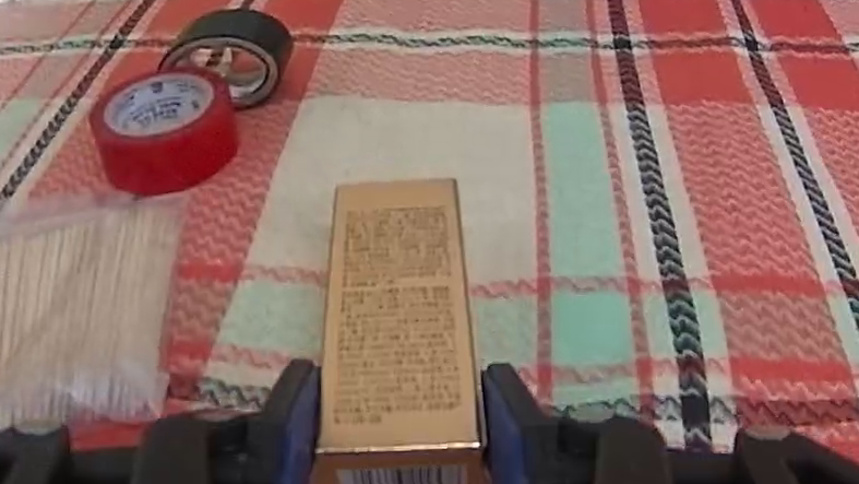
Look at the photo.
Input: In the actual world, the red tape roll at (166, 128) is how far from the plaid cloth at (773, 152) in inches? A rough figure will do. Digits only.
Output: 7
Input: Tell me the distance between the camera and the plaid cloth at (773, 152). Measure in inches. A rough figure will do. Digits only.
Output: 9
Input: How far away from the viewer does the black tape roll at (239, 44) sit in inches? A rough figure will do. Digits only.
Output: 10
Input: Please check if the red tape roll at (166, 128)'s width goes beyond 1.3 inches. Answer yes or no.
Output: Yes
